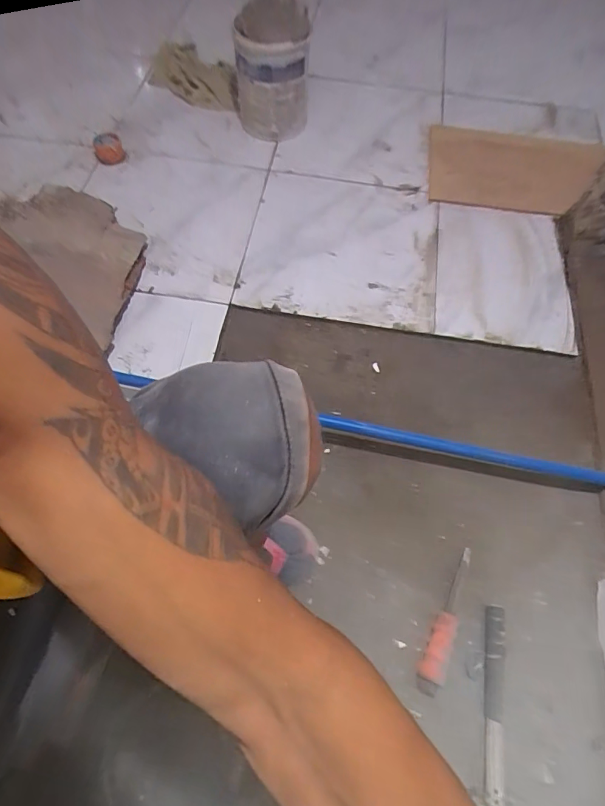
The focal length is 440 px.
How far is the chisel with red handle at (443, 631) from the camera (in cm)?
62.1
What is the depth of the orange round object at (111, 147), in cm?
103.2
